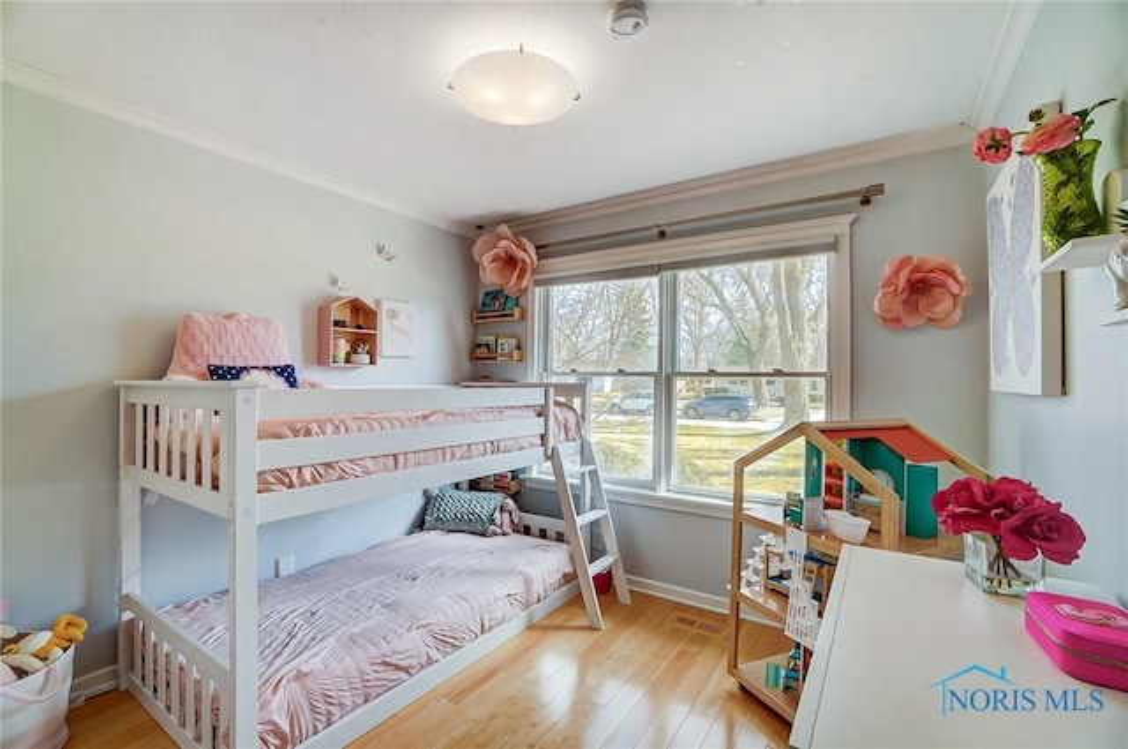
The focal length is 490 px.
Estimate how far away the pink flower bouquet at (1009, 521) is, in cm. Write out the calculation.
Edges: (938, 491), (1080, 554)
True span ≈ 29.9 cm
Apparent span = √((1080 − 938)² + (554 − 491)²) = 155 px
Depth = focal length × true span ÷ apparent span = 490 × 29.9 ÷ 155 = 94.5 cm
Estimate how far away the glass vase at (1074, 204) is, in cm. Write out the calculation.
Edges: (1098, 139), (1046, 256)
True span ≈ 26.4 cm
Apparent span = √((1098 − 1046)² + (256 − 139)²) = 128 px
Depth = focal length × true span ÷ apparent span = 490 × 26.4 ÷ 128 = 101.1 cm
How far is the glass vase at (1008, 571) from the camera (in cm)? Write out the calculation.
Edges: (962, 548), (1043, 581)
True span ≈ 17.3 cm
Apparent span = √((1043 − 962)² + (581 − 548)²) = 87 px
Depth = focal length × true span ÷ apparent span = 490 × 17.3 ÷ 87 = 97.4 cm
